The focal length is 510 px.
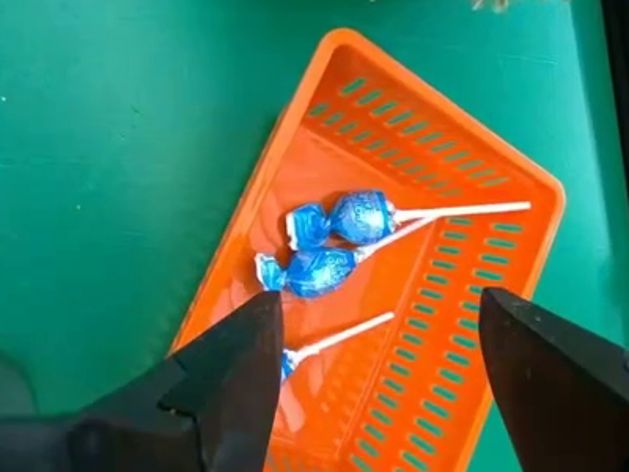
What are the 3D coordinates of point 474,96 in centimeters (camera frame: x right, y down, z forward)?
(7.7, -6.7, 24.5)

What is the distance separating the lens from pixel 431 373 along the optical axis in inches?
8.14

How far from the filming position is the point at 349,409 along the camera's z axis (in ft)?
0.733

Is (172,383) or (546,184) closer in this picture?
(172,383)

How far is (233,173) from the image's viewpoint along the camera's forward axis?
200 mm

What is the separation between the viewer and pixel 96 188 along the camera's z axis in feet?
0.593

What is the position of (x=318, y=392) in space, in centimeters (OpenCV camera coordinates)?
(0.2, 6.6, 21.7)

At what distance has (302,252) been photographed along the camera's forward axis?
0.199m

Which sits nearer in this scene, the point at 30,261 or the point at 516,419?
the point at 516,419

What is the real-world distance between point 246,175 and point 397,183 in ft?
0.219

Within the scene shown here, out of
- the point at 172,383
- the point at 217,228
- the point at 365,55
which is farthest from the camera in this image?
the point at 217,228

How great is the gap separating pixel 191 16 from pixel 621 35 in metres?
0.232

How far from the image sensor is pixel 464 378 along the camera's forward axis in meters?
0.194

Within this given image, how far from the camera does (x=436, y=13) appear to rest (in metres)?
0.233

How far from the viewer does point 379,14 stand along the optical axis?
0.726ft

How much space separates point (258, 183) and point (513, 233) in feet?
0.362

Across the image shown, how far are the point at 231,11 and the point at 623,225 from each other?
0.248 meters

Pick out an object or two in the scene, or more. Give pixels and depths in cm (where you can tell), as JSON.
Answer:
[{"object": "slotted orange basket", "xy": [474, 345]}, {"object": "lollipops", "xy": [321, 272], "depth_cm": 19.5}]
